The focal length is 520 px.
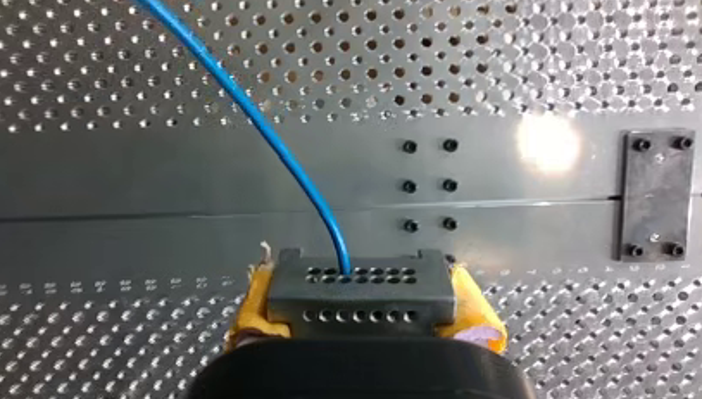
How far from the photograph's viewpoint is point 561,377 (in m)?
0.42

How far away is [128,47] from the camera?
38.4 cm

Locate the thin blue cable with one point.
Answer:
[244, 102]

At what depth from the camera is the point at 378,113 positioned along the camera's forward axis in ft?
1.28

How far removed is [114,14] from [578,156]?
356mm

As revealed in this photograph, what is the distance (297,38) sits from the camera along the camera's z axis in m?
0.38

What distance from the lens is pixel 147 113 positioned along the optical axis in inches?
15.38

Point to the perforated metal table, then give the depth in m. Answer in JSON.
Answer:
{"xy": [114, 44], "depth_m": 0.383}

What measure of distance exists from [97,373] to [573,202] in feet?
1.33

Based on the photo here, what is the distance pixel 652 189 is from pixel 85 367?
468 mm

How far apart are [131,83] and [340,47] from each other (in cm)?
15.8

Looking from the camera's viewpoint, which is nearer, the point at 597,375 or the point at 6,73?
the point at 6,73

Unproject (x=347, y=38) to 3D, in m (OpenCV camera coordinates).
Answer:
(-0.002, -0.116, 0.381)

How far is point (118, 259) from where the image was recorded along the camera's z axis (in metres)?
0.41

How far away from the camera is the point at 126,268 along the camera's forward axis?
0.41 m

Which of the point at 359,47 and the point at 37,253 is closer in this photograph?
the point at 359,47

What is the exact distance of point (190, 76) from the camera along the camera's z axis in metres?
0.39

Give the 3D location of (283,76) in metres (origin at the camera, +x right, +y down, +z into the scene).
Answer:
(-0.050, -0.090, 0.385)
